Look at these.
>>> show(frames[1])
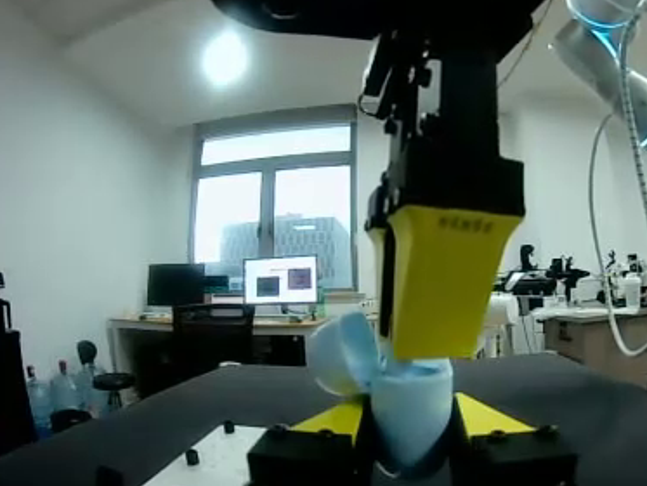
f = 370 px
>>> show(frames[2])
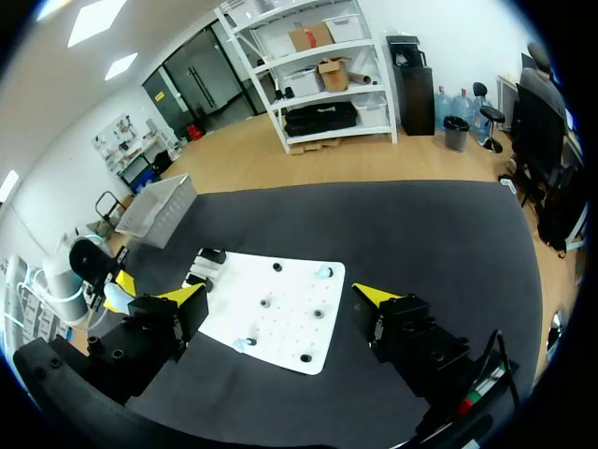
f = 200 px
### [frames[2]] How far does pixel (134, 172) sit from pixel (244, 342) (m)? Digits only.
4.23

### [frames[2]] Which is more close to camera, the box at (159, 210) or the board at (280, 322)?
board

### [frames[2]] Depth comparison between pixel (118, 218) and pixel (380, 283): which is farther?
pixel (118, 218)

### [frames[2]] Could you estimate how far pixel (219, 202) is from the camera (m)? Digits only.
0.51

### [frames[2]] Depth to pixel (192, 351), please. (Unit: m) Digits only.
0.25

